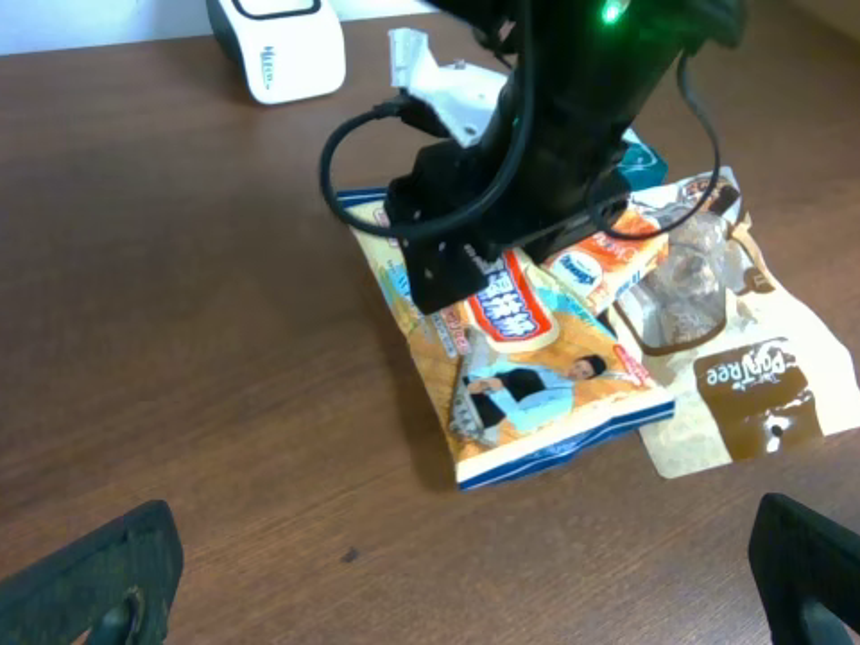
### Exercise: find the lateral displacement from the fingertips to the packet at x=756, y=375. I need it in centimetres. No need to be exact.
right 18

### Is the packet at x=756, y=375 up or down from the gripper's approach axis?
down

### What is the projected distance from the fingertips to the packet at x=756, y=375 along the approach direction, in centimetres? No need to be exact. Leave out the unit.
24

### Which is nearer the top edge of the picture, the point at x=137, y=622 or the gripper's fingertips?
the gripper's fingertips

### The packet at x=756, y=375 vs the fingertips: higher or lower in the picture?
higher

